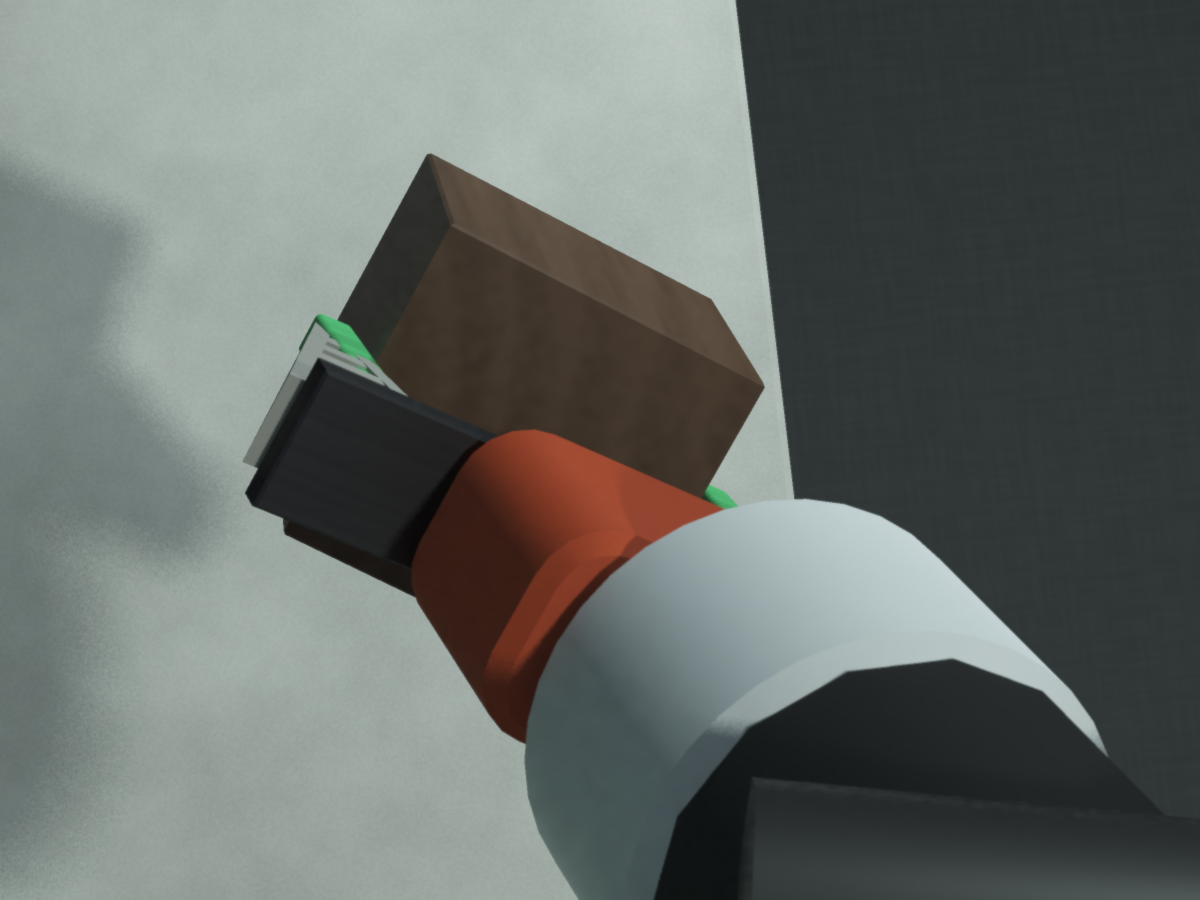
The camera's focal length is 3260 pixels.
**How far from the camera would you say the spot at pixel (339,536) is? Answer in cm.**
48.7 cm.

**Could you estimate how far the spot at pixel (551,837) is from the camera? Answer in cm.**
45.1 cm.

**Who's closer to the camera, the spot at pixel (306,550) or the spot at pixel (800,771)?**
The spot at pixel (800,771).

